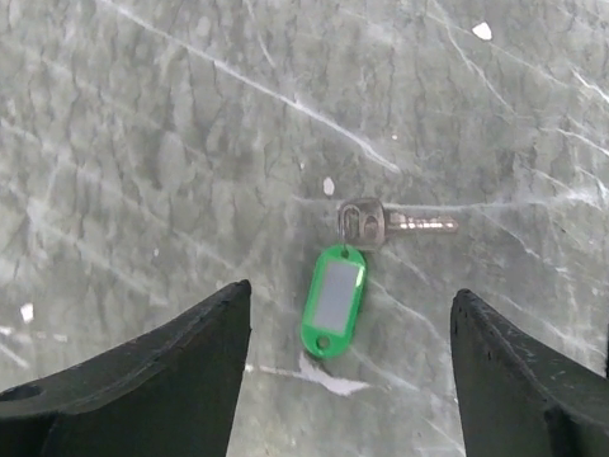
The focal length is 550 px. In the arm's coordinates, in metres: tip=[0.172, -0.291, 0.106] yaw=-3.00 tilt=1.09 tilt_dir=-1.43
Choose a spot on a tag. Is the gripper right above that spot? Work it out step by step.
Tag: at (338, 284)
Spot straight below the gripper: (354, 316)
Error right in the image: about -0.007 m
Error up in the image: about 0.013 m
Image right, in the arm's axes = (cos(yaw), sin(yaw)) = (cos(-3.00), sin(-3.00)) = (-0.990, -0.141)
Image up, in the arm's axes = (-sin(yaw), cos(yaw)) = (0.141, -0.990)
Move = error right * image right + error up * image up = -0.007 * (-0.990, -0.141) + 0.013 * (0.141, -0.990) = (0.009, -0.012) m
Target = tip + move = (0.172, -0.291) + (0.009, -0.012) = (0.181, -0.303) m
Length of the move = sqrt(0.009^2 + (-0.012)^2) = 0.015 m
Lined up (within 0.02 m)? 0.015 < 0.02, so yes
